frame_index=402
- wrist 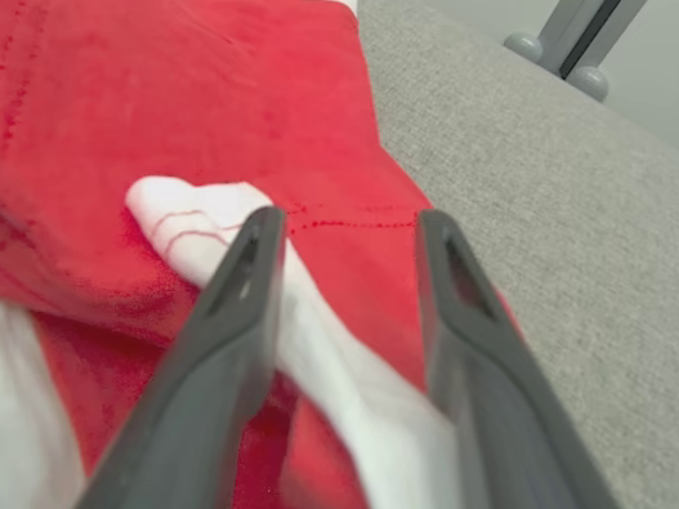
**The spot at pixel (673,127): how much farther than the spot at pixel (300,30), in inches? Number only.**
13.9

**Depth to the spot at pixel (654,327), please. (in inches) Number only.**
8.4

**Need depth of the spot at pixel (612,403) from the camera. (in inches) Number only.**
7.4

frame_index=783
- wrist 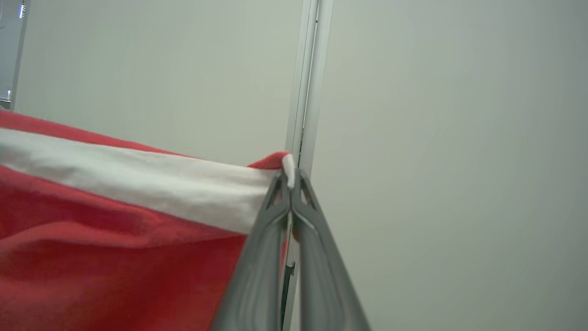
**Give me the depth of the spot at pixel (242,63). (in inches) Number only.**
23.7

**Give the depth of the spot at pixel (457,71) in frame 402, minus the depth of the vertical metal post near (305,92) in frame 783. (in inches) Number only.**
-11.3

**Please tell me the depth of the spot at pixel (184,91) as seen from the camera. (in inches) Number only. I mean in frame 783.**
24.4

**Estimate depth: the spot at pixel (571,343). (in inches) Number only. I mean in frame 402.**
7.8

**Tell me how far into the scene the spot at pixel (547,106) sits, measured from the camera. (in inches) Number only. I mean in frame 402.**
11.6

